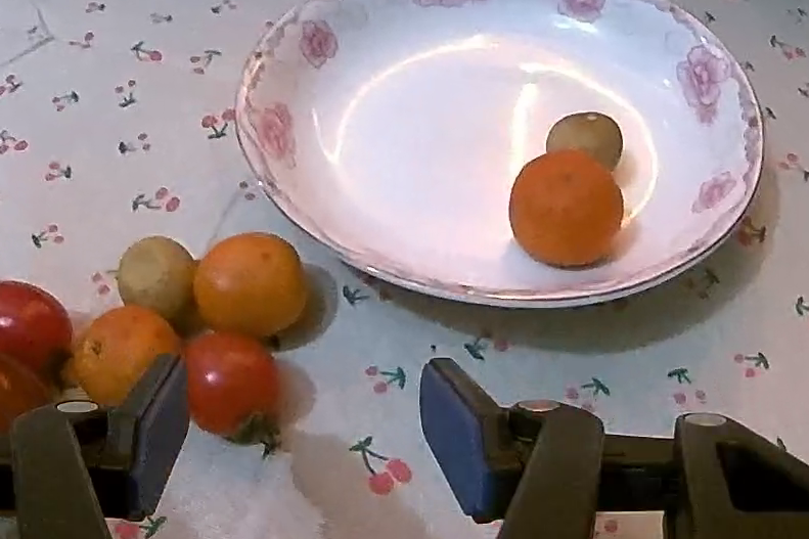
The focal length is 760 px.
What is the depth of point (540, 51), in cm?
29.5
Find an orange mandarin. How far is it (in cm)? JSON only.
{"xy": [567, 208], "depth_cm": 21.1}
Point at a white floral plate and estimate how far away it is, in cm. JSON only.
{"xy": [406, 124], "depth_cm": 27.6}
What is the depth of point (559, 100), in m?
0.276
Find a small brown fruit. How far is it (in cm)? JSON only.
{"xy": [584, 140], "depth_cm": 23.7}
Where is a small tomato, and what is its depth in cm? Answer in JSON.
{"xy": [232, 382], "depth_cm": 19.3}
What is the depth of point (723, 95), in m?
0.240
